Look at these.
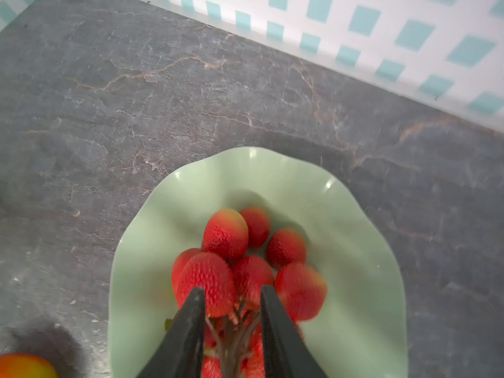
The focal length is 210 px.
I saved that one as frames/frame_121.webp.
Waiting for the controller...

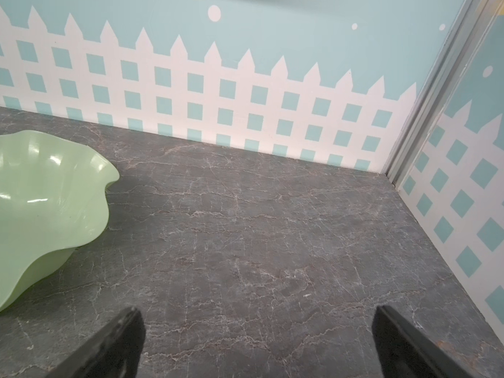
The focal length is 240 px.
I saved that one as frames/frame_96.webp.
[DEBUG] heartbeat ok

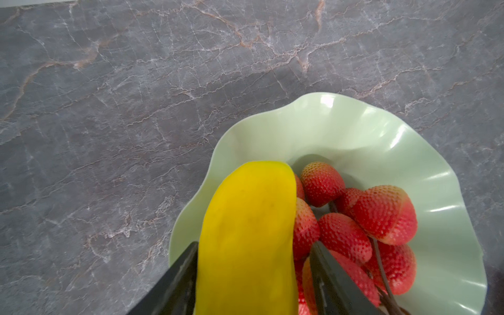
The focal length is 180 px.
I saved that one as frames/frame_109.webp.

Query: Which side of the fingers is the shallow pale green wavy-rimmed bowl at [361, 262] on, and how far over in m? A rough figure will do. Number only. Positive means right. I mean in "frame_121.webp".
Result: 0.11
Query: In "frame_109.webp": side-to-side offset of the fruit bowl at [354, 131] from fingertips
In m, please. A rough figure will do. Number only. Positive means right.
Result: 0.09
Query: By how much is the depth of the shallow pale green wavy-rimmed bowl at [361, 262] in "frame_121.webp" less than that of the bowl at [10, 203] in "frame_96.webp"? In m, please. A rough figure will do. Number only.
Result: 0.09
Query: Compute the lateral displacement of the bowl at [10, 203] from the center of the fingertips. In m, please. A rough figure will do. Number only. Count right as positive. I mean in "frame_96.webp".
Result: -0.27
